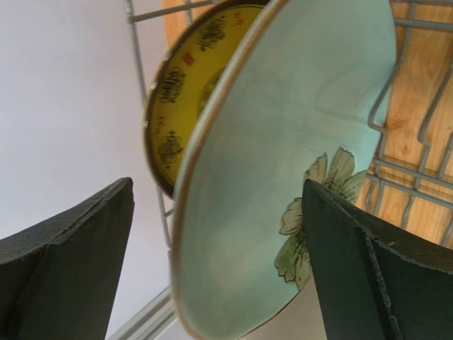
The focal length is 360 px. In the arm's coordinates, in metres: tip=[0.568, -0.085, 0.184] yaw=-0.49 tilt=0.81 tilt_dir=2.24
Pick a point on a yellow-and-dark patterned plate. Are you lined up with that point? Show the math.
Yellow-and-dark patterned plate: pixel (189, 81)
Spot straight below the gripper: (251, 168)
Gap right in the picture ≈ -0.079 m
Gap up in the picture ≈ 0.008 m
Picture right, in the arm's axes = (cos(yaw), sin(yaw)) = (cos(-0.49), sin(-0.49)) = (0.882, -0.471)
Picture up, in the arm's axes = (-sin(yaw), cos(yaw)) = (0.471, 0.882)
Move = gap right × picture right + gap up × picture up = -0.079 × (0.882, -0.471) + 0.008 × (0.471, 0.882) = (-0.066, 0.044) m
Goal = tip + move = (0.568, -0.085) + (-0.066, 0.044) = (0.502, -0.041) m
Distance to move = √((-0.066)² + 0.044²) = 0.079 m
Lined up (within 0.02 m)? 0.079 ≥ 0.02, so no
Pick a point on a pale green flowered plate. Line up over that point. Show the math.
Pale green flowered plate: pixel (284, 151)
Spot straight below the gripper: (251, 168)
Gap right in the picture ≈ -0.003 m
Gap up in the picture ≈ -0.006 m (as if seen from straight overhead; perspective puts the point's pixel above the landing spot)
Picture right, in the arm's axes = (cos(yaw), sin(yaw)) = (cos(-0.49), sin(-0.49)) = (0.882, -0.471)
Picture up, in the arm's axes = (-sin(yaw), cos(yaw)) = (0.471, 0.882)
Move = gap right × picture right + gap up × picture up = -0.003 × (0.882, -0.471) + (-0.006) × (0.471, 0.882) = (-0.005, -0.004) m
Goal = tip + move = (0.568, -0.085) + (-0.005, -0.004) = (0.563, -0.089) m
Distance to move = √((-0.005)² + (-0.004)²) = 0.006 m
Lined up before the move (within 0.02 m)? 0.006 < 0.02, so yes
